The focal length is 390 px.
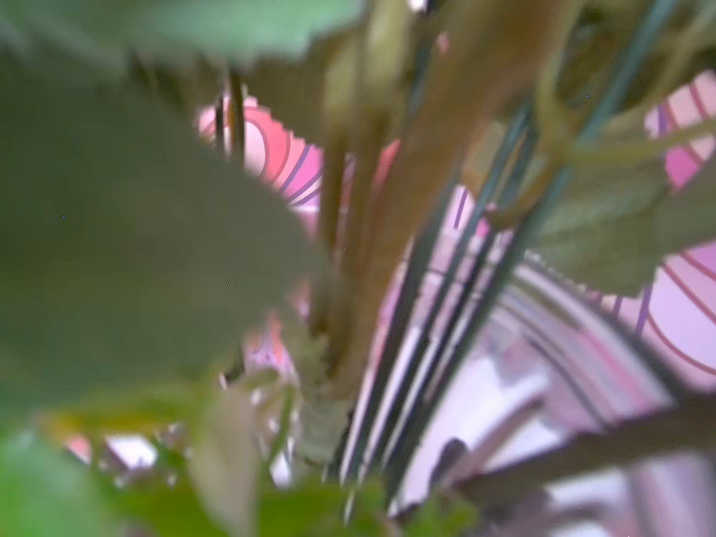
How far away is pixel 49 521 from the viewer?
5.4 centimetres

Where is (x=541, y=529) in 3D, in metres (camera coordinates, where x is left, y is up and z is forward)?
(-0.030, -0.042, 0.080)

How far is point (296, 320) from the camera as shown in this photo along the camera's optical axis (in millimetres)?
85

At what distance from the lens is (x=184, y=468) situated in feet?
0.240

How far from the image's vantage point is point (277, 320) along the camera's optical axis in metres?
0.078

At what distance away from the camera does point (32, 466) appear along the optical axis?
54mm

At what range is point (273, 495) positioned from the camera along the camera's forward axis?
0.086 meters

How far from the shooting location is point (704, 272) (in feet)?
1.009

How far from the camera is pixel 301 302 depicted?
90mm

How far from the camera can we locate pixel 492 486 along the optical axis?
0.091 metres
